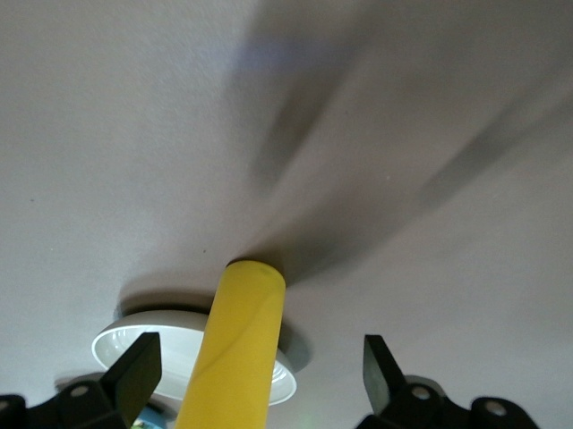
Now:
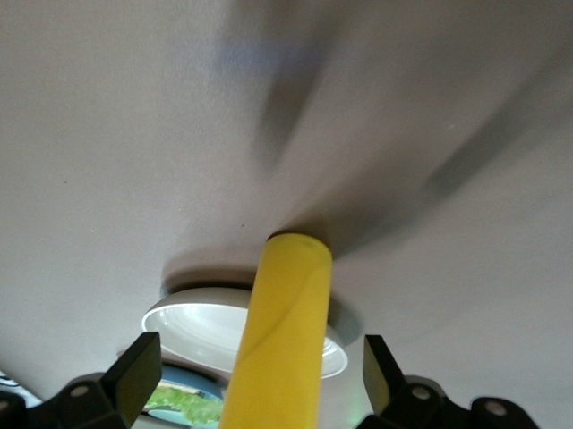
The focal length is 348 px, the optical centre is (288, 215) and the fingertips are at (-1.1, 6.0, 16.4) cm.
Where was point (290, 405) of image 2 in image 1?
[241, 418]
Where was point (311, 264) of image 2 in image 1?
[266, 289]
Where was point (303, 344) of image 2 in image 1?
[255, 363]
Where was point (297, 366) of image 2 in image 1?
[249, 383]
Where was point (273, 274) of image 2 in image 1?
[230, 298]
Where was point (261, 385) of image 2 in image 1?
[216, 400]
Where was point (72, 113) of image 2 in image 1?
[50, 135]
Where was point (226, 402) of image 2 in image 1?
[180, 417]
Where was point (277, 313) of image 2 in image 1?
[232, 333]
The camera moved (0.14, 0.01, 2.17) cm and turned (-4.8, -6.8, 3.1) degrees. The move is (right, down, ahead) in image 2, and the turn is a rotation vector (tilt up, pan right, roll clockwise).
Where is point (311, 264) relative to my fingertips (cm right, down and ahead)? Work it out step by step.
Match in image 1: (266, 289)
Lens distortion: small
Corrected for the turn = (266, 289) rotated by (4.8, 6.8, -3.1) degrees = (311, 259)
Disparity in y = 259 - 264 = -5 px, too small to triangulate
Depth ~ 20.9 cm
Right of the camera = (x - centre x) * depth / focal length = (311 - 288) * 20.9 / 348 = 1.4 cm
Down from the camera = (y - centre y) * depth / focal length = (264 - 215) * 20.9 / 348 = 2.9 cm
Offset = (right, down, depth) - fingertips = (1.4, 2.9, 20.9) - (-1.1, 6.0, 16.4) = (2.5, -3.1, 4.5) cm
Between the fingers? no
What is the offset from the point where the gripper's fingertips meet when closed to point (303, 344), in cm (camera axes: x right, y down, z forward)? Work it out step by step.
Match in image 1: (255, 363)
Lens distortion: small
Corrected for the turn = (255, 363) rotated by (4.8, 6.8, -3.1) degrees = (304, 330)
Disparity in y = 330 - 344 = -14 px
Pixels from centre = 330 - 215 = 115 px
Depth = (focal length * move down - pixels from centre * move ahead) / disparity = (348 * 0.01 - 115 * 2.17) / (-14) = (3.48 - 249.55) / (-14) = -246.07 / (-14) = 17.6 cm
Right of the camera = (x - centre x) * depth / focal length = (303 - 288) * 17.6 / 348 = 0.8 cm
Down from the camera = (y - centre y) * depth / focal length = (344 - 215) * 17.6 / 348 = 6.5 cm
Offset = (right, down, depth) - fingertips = (0.8, 6.5, 17.6) - (-1.1, 6.0, 16.4) = (1.9, 0.5, 1.2) cm
Between the fingers? maybe
